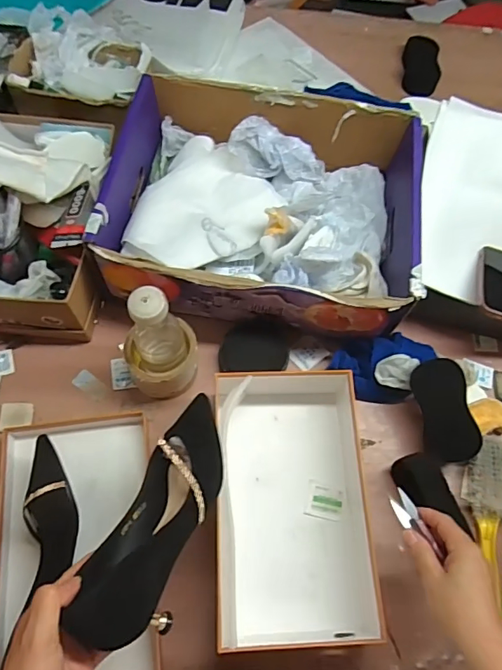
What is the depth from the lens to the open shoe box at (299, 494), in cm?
58.2
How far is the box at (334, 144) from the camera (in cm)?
68.5
